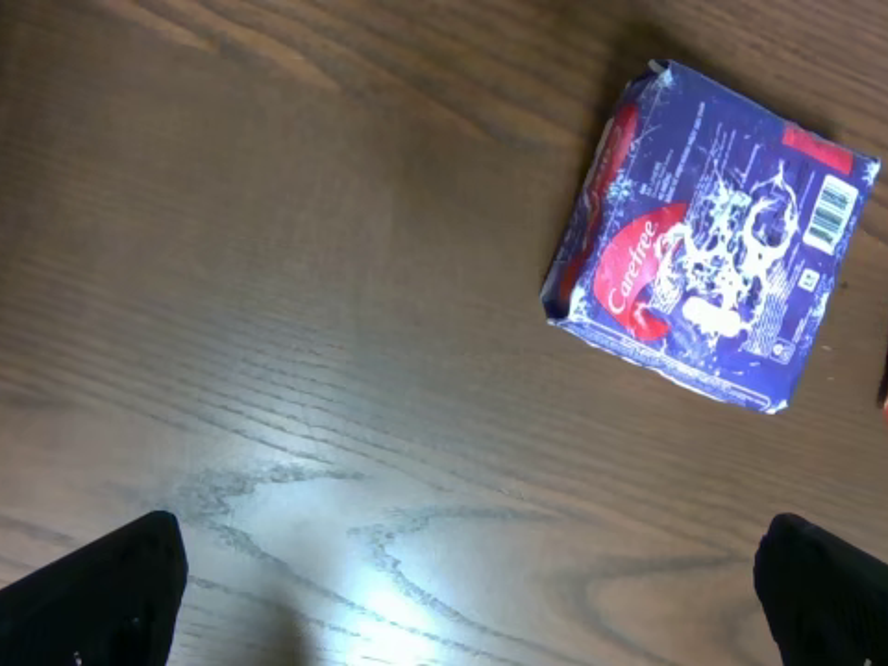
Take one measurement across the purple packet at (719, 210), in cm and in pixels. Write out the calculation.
Physical size ≈ 12.5 cm
Edges: (655, 370), (761, 108)
Size in pixels = √((761 - 655)² + (370 - 108)²) = 283 px
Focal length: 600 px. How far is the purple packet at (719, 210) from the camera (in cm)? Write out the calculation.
Depth = focal length × physical size / size in pixels = 600 × 12.5 / 283 = 26.5 cm
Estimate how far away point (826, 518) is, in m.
0.350
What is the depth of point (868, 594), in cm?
6.8
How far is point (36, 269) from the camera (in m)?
0.283
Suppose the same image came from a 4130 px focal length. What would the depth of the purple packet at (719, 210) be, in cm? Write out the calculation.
Depth = focal length × physical size / size in pixels = 4130 × 12.5 / 283 = 182.4 cm
